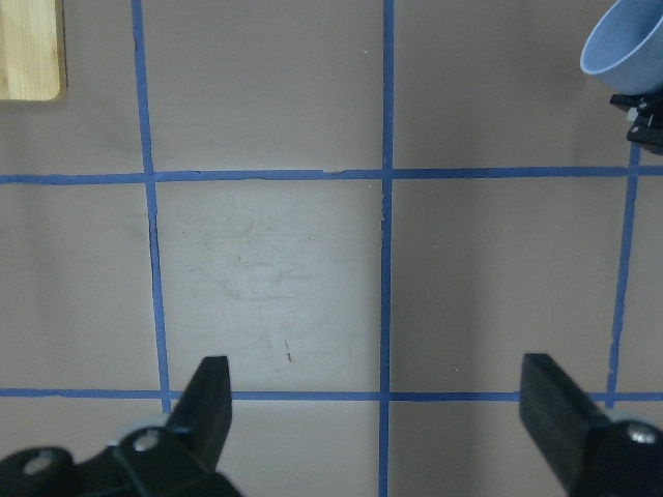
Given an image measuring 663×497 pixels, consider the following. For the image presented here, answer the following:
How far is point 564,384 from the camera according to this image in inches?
4.78

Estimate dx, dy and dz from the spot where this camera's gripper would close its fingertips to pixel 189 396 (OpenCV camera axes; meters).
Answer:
(-0.049, -0.002, -0.040)

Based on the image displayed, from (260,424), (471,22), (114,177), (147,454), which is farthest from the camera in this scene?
(260,424)

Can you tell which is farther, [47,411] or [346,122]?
[47,411]

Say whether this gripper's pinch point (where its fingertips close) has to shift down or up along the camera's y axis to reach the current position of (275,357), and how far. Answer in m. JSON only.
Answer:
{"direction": "down", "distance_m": 0.079}

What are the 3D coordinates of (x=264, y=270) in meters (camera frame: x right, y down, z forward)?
(-0.077, 0.025, 0.498)

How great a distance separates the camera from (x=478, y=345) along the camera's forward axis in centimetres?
50.5

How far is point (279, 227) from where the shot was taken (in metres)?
0.489

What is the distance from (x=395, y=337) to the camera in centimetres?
50.6

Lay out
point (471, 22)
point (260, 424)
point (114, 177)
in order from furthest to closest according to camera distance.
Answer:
point (260, 424) → point (114, 177) → point (471, 22)

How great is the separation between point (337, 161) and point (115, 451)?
1.316 ft

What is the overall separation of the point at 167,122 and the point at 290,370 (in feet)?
0.925

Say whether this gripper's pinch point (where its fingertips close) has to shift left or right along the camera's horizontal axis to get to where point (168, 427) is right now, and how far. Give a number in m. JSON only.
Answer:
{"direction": "left", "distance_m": 0.050}

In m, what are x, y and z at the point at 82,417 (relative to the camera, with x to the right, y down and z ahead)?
(-0.285, 0.190, 0.535)

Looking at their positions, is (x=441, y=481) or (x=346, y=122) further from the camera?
(x=441, y=481)

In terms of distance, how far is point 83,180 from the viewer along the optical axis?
486 millimetres

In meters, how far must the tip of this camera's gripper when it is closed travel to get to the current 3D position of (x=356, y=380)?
0.372

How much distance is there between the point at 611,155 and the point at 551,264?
0.118 m

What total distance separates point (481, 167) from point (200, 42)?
294mm

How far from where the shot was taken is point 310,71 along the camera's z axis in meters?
0.460

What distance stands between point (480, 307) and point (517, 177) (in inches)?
5.32

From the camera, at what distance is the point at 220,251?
0.495m

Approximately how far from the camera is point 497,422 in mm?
521

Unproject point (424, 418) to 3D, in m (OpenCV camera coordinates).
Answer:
(0.091, 0.186, 0.522)

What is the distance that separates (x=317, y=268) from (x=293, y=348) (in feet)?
0.297

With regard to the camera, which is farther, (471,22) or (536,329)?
(536,329)

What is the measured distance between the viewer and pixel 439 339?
1.658ft
